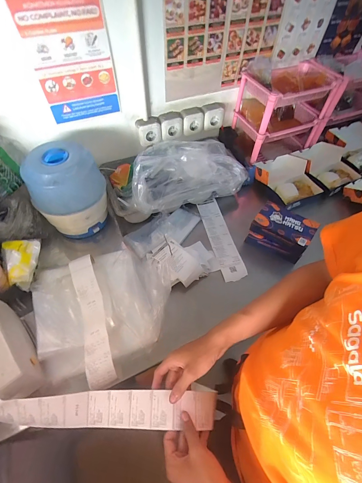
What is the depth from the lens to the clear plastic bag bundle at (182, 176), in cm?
84.9
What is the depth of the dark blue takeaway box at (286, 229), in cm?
80.8
